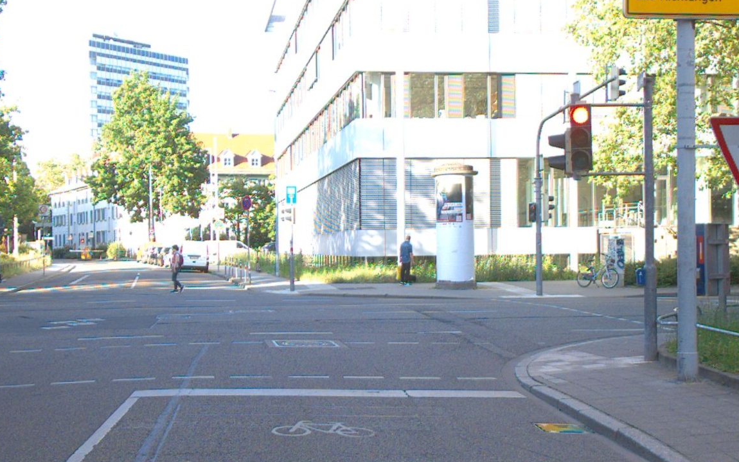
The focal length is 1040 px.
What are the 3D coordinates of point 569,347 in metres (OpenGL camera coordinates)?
(3.05, -1.70, -15.96)

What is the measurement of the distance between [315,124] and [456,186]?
95.5 feet

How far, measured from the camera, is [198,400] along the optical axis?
10.4 meters

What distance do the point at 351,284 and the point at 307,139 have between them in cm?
3141

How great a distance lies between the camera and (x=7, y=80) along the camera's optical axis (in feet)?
145

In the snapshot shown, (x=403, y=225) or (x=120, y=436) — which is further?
(x=403, y=225)

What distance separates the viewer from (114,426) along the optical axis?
9129mm

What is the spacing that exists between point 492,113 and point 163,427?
42691 mm

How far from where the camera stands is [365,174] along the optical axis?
4721 centimetres

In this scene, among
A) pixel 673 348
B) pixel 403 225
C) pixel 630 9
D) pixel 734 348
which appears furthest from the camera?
pixel 403 225

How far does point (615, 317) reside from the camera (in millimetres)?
22182

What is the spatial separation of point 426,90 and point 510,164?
684cm

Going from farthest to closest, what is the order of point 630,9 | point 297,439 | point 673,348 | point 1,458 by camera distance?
point 673,348
point 630,9
point 297,439
point 1,458

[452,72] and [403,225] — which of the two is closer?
[403,225]

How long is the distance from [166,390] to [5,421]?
80.1 inches

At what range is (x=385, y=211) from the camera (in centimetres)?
4736

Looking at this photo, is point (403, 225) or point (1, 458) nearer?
point (1, 458)

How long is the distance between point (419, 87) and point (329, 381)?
4144 cm

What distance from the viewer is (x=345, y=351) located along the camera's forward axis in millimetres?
15481

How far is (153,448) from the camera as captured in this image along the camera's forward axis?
8.01m

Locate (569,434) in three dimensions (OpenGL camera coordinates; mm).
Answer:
(1763, -1709, -9212)

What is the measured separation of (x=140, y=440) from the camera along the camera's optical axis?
8.41m

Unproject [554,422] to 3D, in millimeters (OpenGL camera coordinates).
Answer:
(1756, -1733, -9902)
